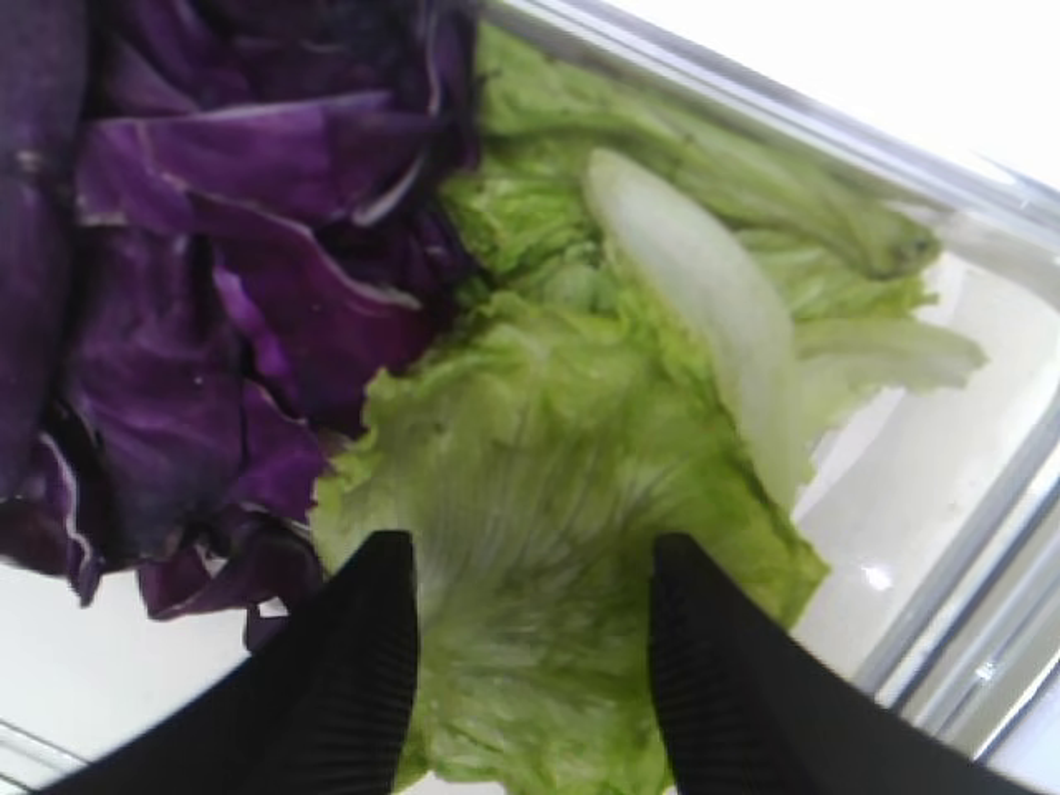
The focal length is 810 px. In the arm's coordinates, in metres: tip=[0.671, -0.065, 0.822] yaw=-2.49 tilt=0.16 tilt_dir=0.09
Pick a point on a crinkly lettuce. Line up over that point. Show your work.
Crinkly lettuce: pixel (565, 448)
Going straight down, the gripper lands at: (542, 558)
Offset right in the picture ≈ 0.004 m
Offset up in the picture ≈ 0.020 m
Picture right, in the arm's axes = (cos(yaw), sin(yaw)) = (cos(-2.49), sin(-2.49)) = (-0.795, -0.606)
Picture up, in the arm's axes = (-sin(yaw), cos(yaw)) = (0.606, -0.795)
Move = offset right × picture right + offset up × picture up = 0.004 × (-0.795, -0.606) + 0.020 × (0.606, -0.795) = (0.009, -0.018) m
New position = tip + move = (0.671, -0.065) + (0.009, -0.018) = (0.680, -0.083) m
Distance to move = √(0.009² + (-0.018)²) = 0.02012 m
Already lined up (within 0.02 m)? 0.02012 ≥ 0.02, so no
